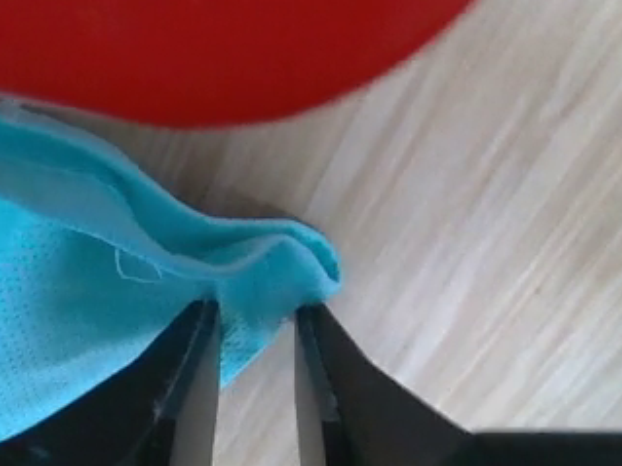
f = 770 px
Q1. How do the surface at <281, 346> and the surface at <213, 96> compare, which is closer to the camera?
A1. The surface at <213, 96>

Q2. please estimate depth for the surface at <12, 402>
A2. 0.141 m

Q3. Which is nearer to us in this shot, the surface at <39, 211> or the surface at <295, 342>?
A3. The surface at <39, 211>

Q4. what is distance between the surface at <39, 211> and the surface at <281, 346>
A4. 0.058 m

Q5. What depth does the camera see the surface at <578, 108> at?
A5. 0.134 m

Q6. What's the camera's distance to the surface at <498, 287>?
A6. 0.152 m

